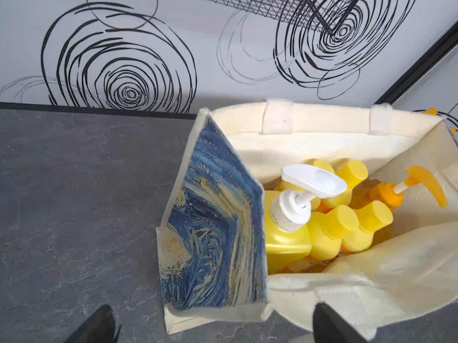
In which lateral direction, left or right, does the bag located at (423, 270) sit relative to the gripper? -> Right.
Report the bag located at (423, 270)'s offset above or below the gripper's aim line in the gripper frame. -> 9.7 cm down.
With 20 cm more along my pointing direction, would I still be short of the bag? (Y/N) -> N.
